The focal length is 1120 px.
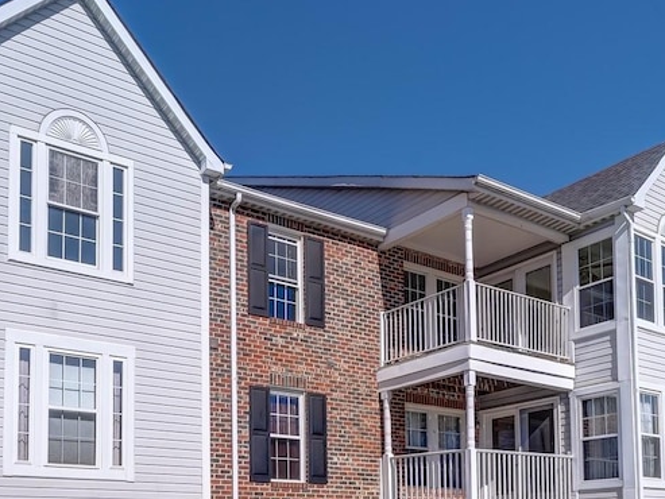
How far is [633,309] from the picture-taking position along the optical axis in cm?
1888

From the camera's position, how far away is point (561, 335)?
1976cm

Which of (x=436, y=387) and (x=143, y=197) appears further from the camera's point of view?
(x=436, y=387)

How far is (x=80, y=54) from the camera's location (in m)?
15.6

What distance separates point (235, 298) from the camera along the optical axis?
17233 millimetres

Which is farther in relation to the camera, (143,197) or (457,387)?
(457,387)

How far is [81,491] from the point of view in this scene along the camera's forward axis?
14.4 meters

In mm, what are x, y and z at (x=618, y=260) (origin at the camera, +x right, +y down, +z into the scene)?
(4843, 194, 19061)

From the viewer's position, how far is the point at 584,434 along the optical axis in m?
19.3

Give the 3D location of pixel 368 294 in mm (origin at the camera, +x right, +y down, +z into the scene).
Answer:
(635, 788, 19563)

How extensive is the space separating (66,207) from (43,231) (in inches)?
19.0

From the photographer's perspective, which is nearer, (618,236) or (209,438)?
(209,438)

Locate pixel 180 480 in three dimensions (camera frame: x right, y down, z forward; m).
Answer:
(-2.11, 3.20, 15.51)

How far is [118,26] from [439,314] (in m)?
7.64

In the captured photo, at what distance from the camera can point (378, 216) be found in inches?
804

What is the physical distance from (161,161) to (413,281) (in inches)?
249

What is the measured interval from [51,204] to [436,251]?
8446 mm

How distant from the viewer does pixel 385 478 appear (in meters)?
18.8

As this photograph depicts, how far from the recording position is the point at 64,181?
49.1 feet

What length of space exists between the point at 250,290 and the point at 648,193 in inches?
296

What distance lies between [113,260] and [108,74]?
2696 mm
